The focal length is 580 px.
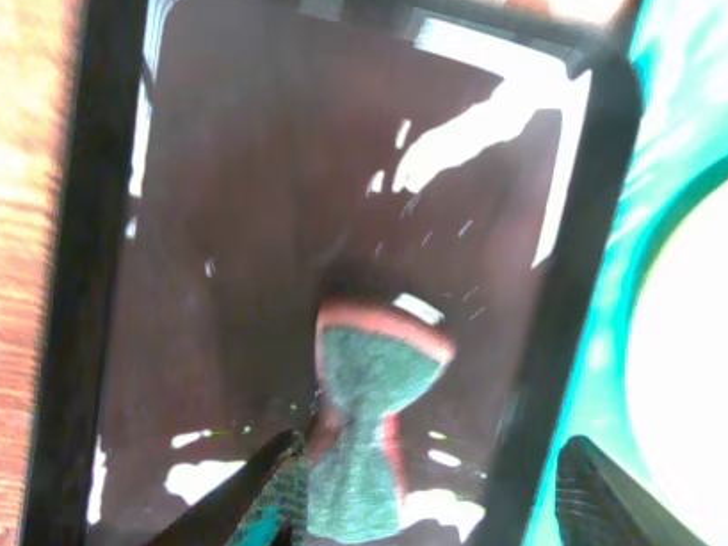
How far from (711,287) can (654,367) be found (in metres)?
0.04

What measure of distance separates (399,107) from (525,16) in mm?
59

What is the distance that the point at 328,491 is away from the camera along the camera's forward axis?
237mm

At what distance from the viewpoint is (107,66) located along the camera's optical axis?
0.668 feet

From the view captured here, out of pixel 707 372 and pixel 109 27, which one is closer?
pixel 109 27

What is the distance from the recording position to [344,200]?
0.23 meters

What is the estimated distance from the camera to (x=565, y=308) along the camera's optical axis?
236 mm

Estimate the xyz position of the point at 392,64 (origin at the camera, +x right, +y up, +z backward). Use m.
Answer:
(0.011, 0.081, -0.222)

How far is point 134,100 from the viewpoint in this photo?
0.22 m

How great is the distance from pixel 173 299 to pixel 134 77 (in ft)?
0.28

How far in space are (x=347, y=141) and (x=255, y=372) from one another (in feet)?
0.34

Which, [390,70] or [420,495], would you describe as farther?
[420,495]

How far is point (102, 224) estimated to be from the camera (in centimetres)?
22.3

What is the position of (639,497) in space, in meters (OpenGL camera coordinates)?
(0.034, -0.028, -0.068)

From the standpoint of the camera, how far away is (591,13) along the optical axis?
218mm

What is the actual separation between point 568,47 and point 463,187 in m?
0.07

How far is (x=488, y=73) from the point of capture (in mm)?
222

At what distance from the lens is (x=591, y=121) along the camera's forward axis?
22.5 cm

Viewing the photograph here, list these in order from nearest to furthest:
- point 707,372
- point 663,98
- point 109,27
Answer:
1. point 109,27
2. point 663,98
3. point 707,372

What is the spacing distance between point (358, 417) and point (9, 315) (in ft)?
0.48

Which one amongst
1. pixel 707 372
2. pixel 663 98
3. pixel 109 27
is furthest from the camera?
pixel 707 372

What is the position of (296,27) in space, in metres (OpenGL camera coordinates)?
(-0.025, 0.092, -0.219)

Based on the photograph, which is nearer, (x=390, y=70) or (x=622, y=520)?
(x=622, y=520)
